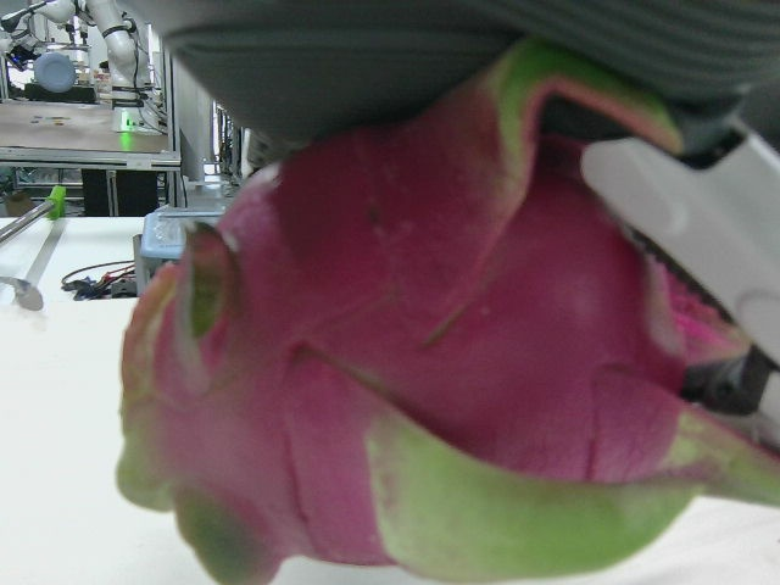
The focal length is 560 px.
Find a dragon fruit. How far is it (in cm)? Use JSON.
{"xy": [412, 362], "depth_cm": 8.4}
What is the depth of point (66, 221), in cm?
106.3
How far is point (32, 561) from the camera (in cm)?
24.4
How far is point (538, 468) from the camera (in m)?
0.09
